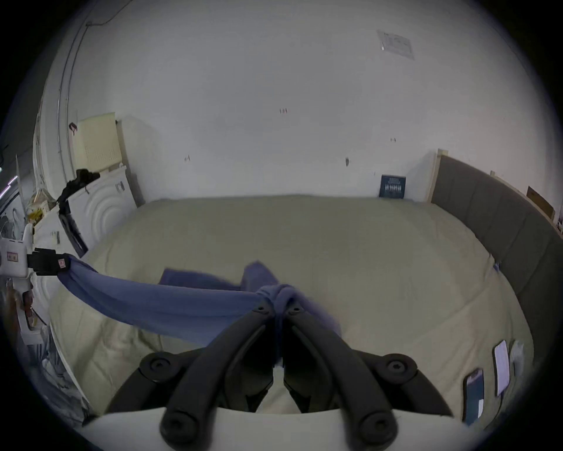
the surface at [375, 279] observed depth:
37 centimetres
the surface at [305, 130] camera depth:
76 centimetres
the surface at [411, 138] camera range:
67 centimetres
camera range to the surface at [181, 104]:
72 centimetres
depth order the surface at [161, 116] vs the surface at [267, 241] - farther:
the surface at [161, 116]
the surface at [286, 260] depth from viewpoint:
46 centimetres
